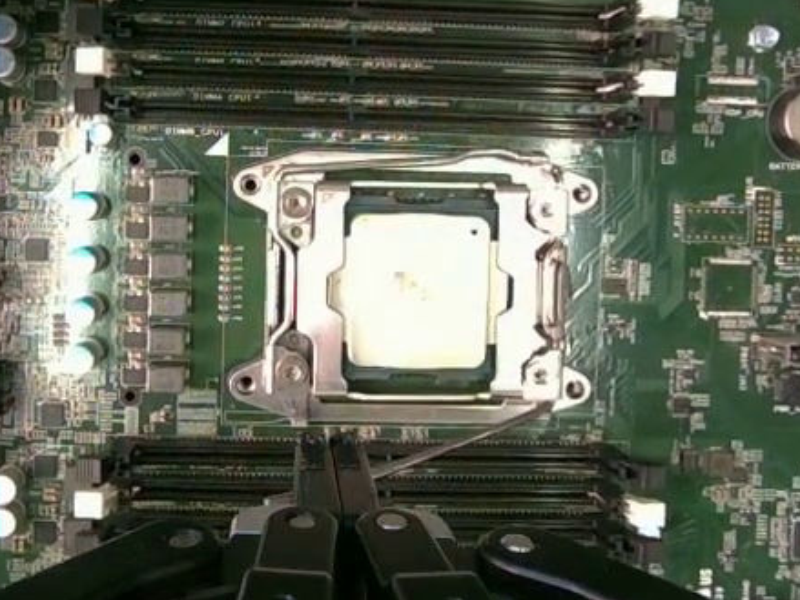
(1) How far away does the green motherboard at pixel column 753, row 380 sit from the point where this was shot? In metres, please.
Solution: ~0.212 metres.
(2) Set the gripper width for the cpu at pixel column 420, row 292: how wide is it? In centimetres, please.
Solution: ~4.4 centimetres.
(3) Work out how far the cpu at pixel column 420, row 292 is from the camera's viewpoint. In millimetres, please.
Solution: ~200 millimetres.
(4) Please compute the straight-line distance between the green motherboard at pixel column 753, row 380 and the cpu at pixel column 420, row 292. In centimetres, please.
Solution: ~10.6 centimetres.
